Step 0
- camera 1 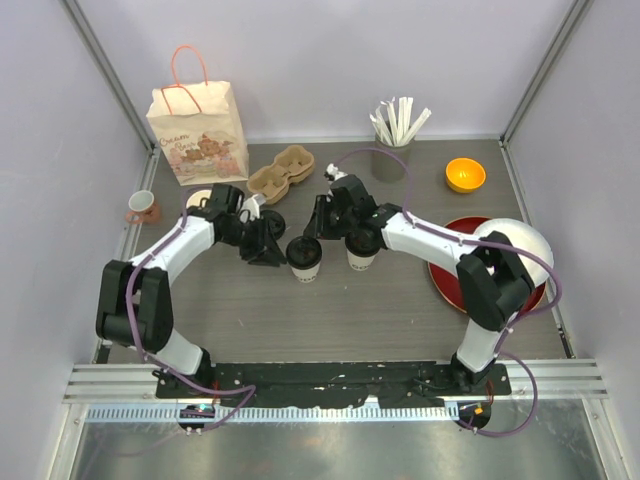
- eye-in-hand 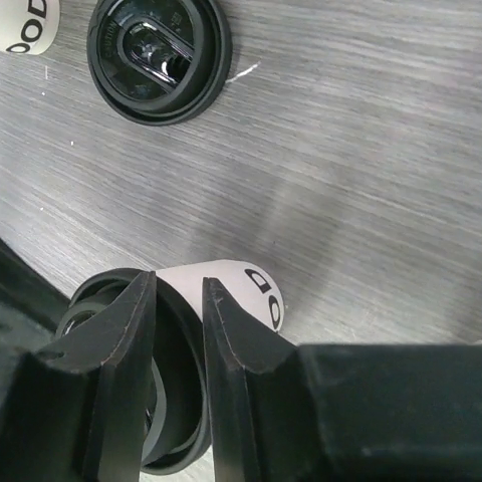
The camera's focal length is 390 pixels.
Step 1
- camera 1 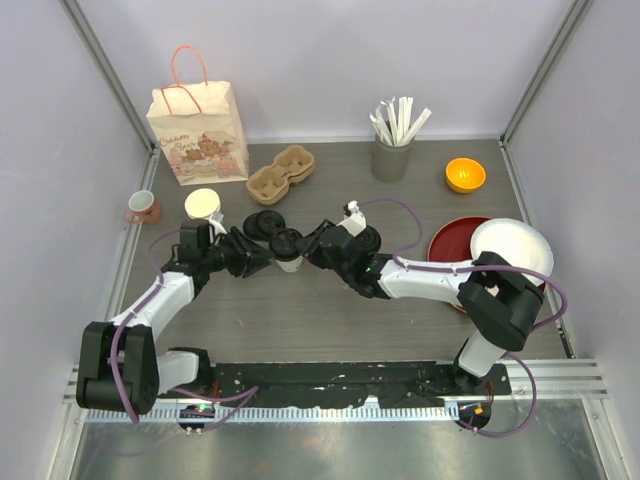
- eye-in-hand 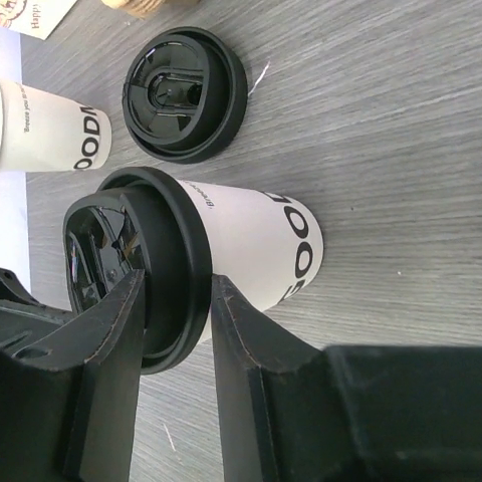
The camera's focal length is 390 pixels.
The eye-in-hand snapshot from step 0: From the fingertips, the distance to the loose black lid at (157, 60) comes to fifteen centimetres.
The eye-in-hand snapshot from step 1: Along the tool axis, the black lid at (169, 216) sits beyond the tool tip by two centimetres.
